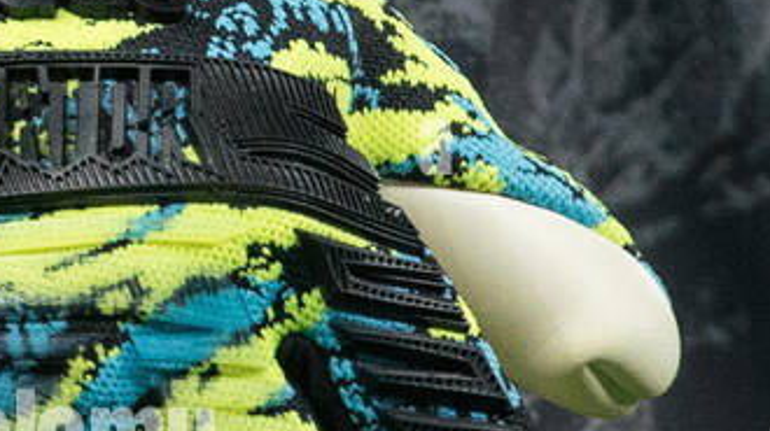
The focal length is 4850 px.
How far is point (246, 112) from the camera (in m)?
0.814
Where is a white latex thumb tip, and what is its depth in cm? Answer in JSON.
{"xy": [551, 297], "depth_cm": 82.9}
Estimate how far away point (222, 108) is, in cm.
81.3
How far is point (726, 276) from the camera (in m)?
1.030
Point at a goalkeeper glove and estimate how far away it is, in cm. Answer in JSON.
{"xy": [110, 243], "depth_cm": 80.4}
